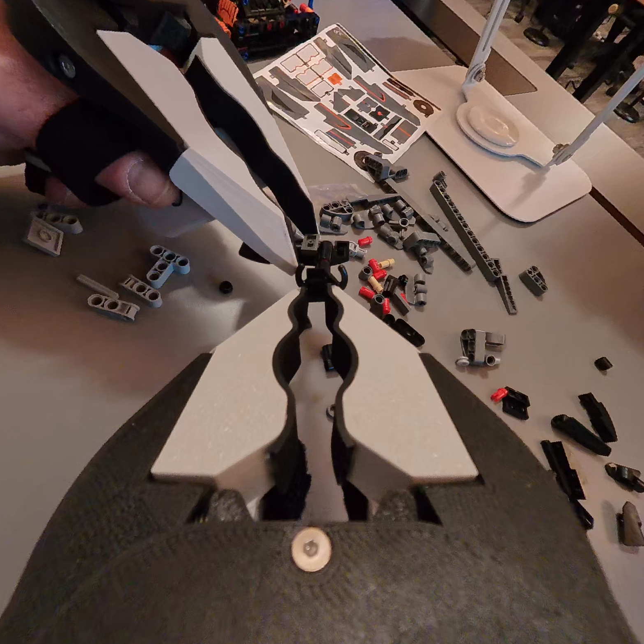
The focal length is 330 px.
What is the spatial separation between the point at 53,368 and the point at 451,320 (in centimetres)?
23.8

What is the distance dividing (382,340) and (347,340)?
0.035 feet

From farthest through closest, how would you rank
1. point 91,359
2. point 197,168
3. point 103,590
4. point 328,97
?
1. point 328,97
2. point 91,359
3. point 197,168
4. point 103,590

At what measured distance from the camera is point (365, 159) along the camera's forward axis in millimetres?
284

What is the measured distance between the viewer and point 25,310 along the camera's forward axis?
165 mm

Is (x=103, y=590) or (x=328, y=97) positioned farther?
(x=328, y=97)

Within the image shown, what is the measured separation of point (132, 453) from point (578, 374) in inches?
11.45

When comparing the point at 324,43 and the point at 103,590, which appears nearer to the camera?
the point at 103,590

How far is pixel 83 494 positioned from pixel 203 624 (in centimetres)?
3.4

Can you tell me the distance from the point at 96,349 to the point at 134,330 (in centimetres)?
1.9

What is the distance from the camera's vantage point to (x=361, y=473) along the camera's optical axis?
7.2 cm

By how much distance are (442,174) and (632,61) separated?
4377mm

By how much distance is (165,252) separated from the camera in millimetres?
192

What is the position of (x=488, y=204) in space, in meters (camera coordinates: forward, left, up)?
(0.313, -0.156, 0.110)

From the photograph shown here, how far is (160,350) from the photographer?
0.572 ft

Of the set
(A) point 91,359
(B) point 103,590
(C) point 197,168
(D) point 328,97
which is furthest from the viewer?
(D) point 328,97

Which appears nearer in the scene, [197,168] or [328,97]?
[197,168]

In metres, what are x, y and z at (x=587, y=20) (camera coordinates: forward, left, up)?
(1.418, -1.127, 1.277)

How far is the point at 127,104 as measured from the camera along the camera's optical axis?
0.102 m

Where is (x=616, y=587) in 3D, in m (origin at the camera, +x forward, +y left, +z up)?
(0.184, -0.161, -0.145)

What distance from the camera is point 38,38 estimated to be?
9.3 centimetres

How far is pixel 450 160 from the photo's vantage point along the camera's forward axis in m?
0.329

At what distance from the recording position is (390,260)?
0.241m
